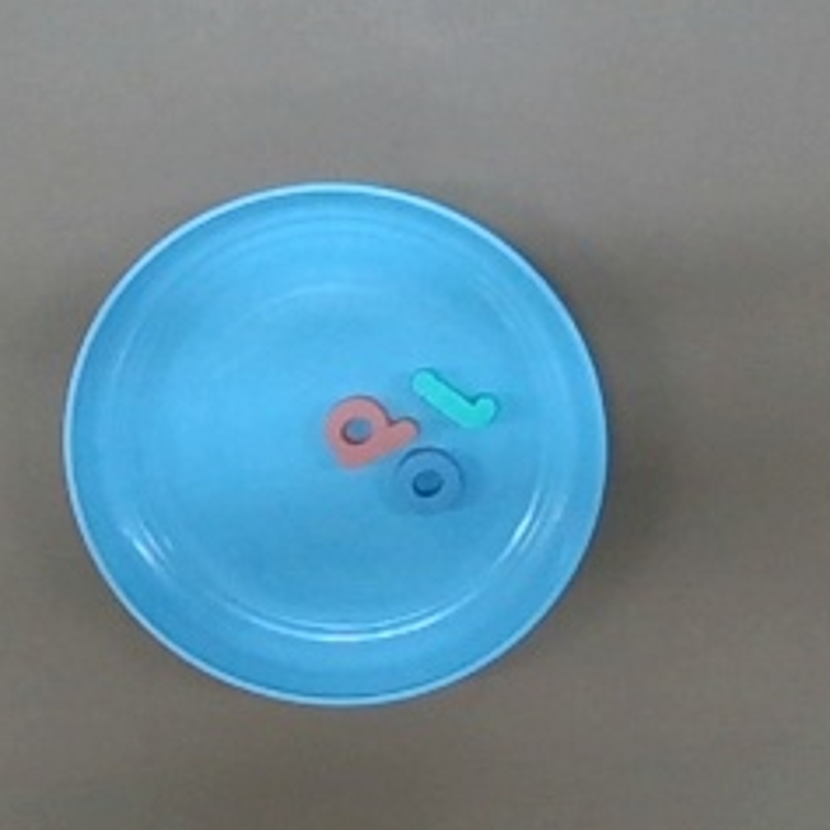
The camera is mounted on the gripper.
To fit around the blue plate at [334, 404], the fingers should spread 19.7cm.
